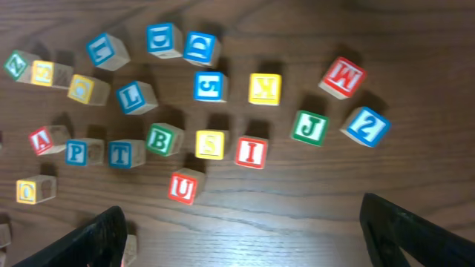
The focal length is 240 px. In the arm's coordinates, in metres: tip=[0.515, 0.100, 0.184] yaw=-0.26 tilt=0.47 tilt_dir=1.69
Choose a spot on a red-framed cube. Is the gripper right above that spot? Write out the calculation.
Red-framed cube: pixel (251, 151)
Where the gripper would land: (264, 166)
Gap right in the picture ≈ -0.014 m
Gap up in the picture ≈ 0.015 m
Picture right, in the arm's axes = (cos(yaw), sin(yaw)) = (cos(-0.26), sin(-0.26)) = (0.966, -0.257)
Picture up, in the arm's axes = (-sin(yaw), cos(yaw)) = (0.257, 0.966)
Move = gap right * picture right + gap up * picture up = -0.014 * (0.966, -0.257) + 0.015 * (0.257, 0.966) = (-0.010, 0.018) m
Target = tip + move = (0.515, 0.100) + (-0.010, 0.018) = (0.505, 0.118) m
Distance to move = sqrt((-0.010)^2 + 0.018^2) = 0.021 m
Lined up (within 0.02 m)? 0.021 >= 0.02, so no
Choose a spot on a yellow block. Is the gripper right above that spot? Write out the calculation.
Yellow block: pixel (266, 82)
Where the gripper would land: (264, 166)
Gap right in the picture ≈ 0.001 m
Gap up in the picture ≈ 0.086 m
Picture right, in the arm's axes = (cos(yaw), sin(yaw)) = (cos(-0.26), sin(-0.26)) = (0.966, -0.257)
Picture up, in the arm's axes = (-sin(yaw), cos(yaw)) = (0.257, 0.966)
Move = gap right * picture right + gap up * picture up = 0.001 * (0.966, -0.257) + 0.086 * (0.257, 0.966) = (0.023, 0.083) m
Target = tip + move = (0.515, 0.100) + (0.023, 0.083) = (0.538, 0.183) m
Distance to move = sqrt(0.023^2 + 0.083^2) = 0.086 m
Lined up (within 0.02 m)? 0.086 >= 0.02, so no
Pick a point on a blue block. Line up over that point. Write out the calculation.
Blue block: pixel (210, 81)
Where the gripper would land: (264, 166)
Gap right in the picture ≈ -0.058 m
Gap up in the picture ≈ 0.089 m
Picture right, in the arm's axes = (cos(yaw), sin(yaw)) = (cos(-0.26), sin(-0.26)) = (0.966, -0.257)
Picture up, in the arm's axes = (-sin(yaw), cos(yaw)) = (0.257, 0.966)
Move = gap right * picture right + gap up * picture up = -0.058 * (0.966, -0.257) + 0.089 * (0.257, 0.966) = (-0.033, 0.101) m
Target = tip + move = (0.515, 0.100) + (-0.033, 0.101) = (0.482, 0.201) m
Distance to move = sqrt((-0.033)^2 + 0.101^2) = 0.106 m
Lined up before moving (within 0.02 m)? 0.106 >= 0.02, so no
